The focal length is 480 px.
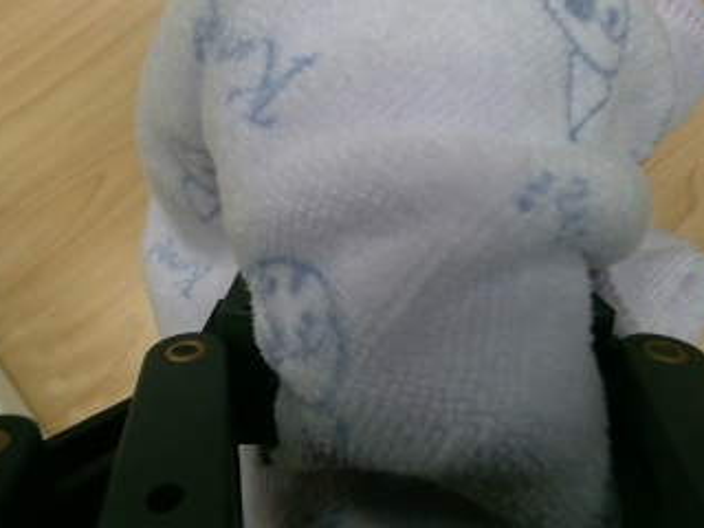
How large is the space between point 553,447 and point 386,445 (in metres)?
0.021

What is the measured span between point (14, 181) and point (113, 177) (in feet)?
0.151

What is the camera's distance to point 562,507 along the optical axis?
0.064 m

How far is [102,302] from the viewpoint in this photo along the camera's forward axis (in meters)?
0.205

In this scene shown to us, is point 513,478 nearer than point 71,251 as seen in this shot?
Yes

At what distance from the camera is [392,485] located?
0.219ft

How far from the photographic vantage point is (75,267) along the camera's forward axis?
20.7cm

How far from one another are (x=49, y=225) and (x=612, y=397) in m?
0.224

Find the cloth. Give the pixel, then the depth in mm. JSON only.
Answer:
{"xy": [408, 221], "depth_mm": 56}

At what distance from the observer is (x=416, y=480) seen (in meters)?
0.065

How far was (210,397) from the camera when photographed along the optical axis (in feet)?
0.215

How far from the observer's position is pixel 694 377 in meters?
0.068

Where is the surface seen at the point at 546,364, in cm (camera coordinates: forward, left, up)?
(6.1, -2.5, -1.3)

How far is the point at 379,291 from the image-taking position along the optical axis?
0.189 feet

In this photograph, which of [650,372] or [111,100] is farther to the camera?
[111,100]

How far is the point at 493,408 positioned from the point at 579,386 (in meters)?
0.014

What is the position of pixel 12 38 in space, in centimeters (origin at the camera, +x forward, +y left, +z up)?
(21.7, 15.7, 10.4)
